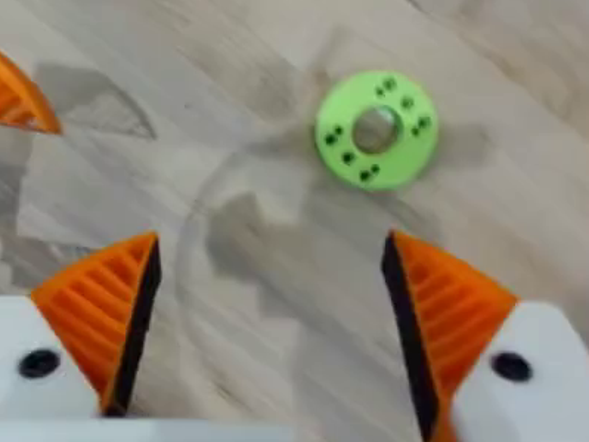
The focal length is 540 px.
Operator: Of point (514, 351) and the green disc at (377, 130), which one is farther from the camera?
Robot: The green disc at (377, 130).
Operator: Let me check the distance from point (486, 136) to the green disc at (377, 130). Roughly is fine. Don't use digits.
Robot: Eight centimetres.
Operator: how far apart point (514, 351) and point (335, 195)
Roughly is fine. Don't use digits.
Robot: Thirty-one centimetres.
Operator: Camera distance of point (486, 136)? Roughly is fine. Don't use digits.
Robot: Forty-two centimetres.
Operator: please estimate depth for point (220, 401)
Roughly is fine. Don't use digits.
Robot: Forty-five centimetres.
